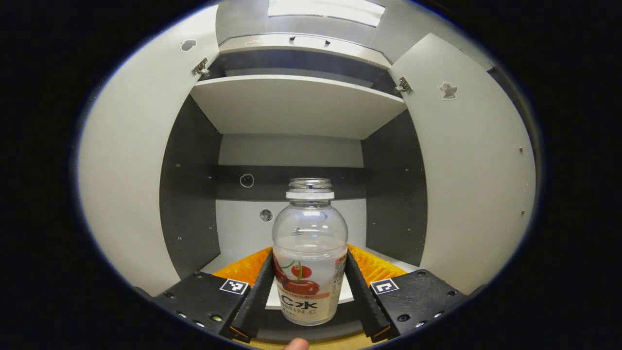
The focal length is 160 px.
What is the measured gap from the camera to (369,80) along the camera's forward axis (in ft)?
1.245

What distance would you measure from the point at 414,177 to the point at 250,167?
0.421 m

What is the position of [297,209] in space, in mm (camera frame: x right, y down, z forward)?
(-13, 26, 113)

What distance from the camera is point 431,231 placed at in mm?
227

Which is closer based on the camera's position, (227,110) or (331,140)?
(227,110)

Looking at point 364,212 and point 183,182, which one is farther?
point 364,212

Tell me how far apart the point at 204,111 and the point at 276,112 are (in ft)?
0.595

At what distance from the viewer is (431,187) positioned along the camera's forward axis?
0.797ft

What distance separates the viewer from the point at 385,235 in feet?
1.279

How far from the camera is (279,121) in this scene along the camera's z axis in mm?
385

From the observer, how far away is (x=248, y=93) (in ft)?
0.814

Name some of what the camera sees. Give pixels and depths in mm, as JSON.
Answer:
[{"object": "cabinet", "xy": [291, 150], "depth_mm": 459}, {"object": "bottle", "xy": [309, 253], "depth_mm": 96}]

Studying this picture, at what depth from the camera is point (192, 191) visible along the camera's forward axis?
255 mm

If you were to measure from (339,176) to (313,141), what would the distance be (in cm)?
14.6

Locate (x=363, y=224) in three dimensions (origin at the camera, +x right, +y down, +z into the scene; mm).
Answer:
(168, 181, 497)

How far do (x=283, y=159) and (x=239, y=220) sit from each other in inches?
9.48

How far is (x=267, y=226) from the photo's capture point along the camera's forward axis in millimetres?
415
